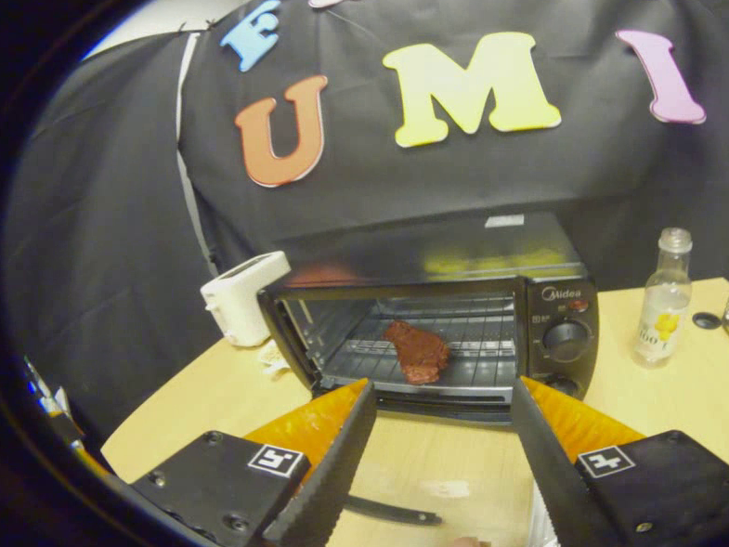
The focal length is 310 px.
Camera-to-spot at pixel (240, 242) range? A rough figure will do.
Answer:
Close to 85 centimeters.
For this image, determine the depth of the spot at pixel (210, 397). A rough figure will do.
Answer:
Around 49 centimeters.
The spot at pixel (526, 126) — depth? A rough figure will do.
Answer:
About 47 centimeters from the camera.
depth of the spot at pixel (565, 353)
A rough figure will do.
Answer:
It's about 19 centimeters away.
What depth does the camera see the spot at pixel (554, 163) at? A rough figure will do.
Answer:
It's roughly 47 centimeters from the lens.
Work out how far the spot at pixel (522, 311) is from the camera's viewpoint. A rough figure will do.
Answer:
That's 20 centimeters.
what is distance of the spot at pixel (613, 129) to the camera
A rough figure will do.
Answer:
Approximately 37 centimeters.
